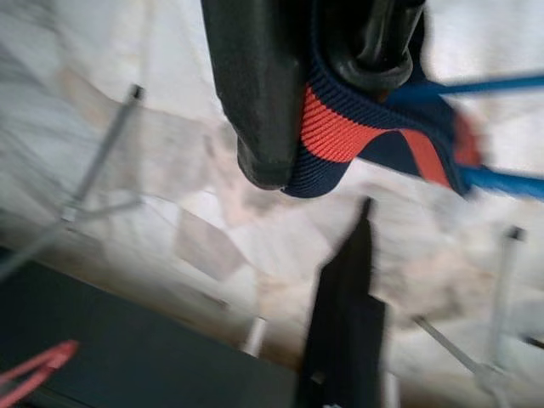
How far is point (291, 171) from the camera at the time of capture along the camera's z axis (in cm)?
7.7

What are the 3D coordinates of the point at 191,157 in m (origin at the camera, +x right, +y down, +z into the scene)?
(-0.226, -0.152, 0.969)

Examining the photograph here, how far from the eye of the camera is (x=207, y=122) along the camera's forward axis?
2.913ft

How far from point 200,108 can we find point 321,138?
0.86m

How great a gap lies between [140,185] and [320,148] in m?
1.11

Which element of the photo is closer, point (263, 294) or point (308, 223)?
point (308, 223)

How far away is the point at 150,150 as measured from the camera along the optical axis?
990 millimetres

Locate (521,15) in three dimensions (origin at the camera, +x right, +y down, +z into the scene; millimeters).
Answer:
(456, -355, 611)

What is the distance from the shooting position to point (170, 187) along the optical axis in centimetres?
105.7

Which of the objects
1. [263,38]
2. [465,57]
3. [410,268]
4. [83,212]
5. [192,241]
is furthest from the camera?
[192,241]

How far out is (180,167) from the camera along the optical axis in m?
1.00

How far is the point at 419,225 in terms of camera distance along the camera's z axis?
0.90 meters

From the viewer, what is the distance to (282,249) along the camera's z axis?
42.98 inches

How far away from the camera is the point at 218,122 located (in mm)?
880

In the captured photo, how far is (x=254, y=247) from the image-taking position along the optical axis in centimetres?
112.0

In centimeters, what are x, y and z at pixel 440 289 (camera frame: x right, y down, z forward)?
(51.1, 23.6, 101.1)

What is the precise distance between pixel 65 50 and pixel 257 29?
1043 mm

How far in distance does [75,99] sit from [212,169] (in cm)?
43.2

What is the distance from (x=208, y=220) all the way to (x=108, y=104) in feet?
1.45

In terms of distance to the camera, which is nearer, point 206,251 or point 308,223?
point 308,223

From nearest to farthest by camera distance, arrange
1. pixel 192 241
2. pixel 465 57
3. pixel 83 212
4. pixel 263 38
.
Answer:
pixel 263 38
pixel 465 57
pixel 83 212
pixel 192 241
